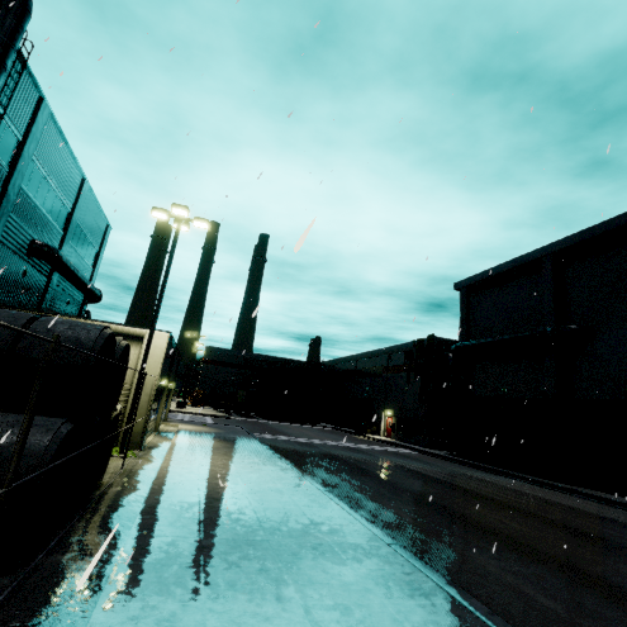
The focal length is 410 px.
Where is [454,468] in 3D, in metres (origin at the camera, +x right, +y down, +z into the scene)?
(9.54, 10.28, 27.88)

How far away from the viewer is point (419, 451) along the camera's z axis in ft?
121

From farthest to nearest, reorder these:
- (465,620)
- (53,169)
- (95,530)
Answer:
(53,169) → (95,530) → (465,620)

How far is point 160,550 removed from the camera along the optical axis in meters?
7.09

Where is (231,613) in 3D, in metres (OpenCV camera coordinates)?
(-0.99, 3.66, 5.35)

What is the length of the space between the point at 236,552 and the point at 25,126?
20779 mm

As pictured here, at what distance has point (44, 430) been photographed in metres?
6.74

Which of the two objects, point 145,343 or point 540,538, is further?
point 145,343

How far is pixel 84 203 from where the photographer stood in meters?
28.1

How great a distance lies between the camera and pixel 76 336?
7.77 m

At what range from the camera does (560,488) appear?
22642 millimetres

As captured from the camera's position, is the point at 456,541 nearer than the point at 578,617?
No

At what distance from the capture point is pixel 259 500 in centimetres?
1118

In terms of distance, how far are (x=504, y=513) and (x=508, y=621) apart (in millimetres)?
9348

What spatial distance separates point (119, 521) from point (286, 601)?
4.90m

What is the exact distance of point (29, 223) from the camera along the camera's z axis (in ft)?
69.9

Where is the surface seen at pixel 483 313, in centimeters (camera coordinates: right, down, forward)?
(1518, -12, 3561)

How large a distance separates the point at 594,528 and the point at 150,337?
58.0ft

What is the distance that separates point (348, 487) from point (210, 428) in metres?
17.6

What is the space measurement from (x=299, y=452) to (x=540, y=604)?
19038mm

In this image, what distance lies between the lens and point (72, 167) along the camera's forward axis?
81.4 feet

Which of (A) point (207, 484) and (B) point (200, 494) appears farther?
(A) point (207, 484)

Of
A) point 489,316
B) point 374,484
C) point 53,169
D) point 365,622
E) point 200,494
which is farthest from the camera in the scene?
point 489,316
